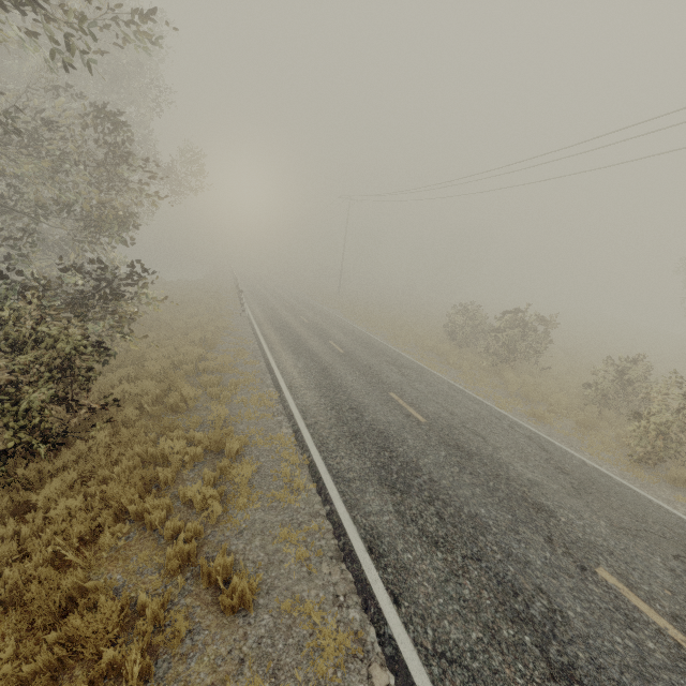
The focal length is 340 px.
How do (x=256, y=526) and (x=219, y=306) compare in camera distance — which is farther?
(x=219, y=306)

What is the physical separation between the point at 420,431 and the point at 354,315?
21301 millimetres

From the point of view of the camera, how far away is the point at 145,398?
9.88m

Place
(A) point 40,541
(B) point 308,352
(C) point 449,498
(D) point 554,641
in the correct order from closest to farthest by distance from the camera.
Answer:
1. (D) point 554,641
2. (A) point 40,541
3. (C) point 449,498
4. (B) point 308,352

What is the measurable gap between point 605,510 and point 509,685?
4.82m

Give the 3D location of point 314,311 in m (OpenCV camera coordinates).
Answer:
(-2.41, -2.69, 29.16)

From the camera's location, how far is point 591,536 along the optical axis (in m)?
6.31

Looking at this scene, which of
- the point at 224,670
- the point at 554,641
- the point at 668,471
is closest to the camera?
the point at 224,670

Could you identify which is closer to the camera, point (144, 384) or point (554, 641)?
point (554, 641)

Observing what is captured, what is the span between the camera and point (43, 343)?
6.88 metres

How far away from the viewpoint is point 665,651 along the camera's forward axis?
4410 millimetres

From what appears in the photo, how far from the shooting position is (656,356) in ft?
85.4

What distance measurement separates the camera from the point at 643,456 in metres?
10.0

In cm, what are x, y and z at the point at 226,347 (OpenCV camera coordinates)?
(-561, 23, 1653)

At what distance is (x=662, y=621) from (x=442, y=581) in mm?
3042

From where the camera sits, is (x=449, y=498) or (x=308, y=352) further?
(x=308, y=352)

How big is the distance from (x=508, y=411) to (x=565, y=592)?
7.94 meters

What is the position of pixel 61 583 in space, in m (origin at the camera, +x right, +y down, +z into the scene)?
(-3.77, 3.23, 4.60)

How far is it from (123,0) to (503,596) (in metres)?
28.8

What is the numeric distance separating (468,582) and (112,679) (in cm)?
462

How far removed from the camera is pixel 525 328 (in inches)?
710

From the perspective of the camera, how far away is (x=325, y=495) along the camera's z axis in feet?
22.5

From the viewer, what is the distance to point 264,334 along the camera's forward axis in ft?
63.0
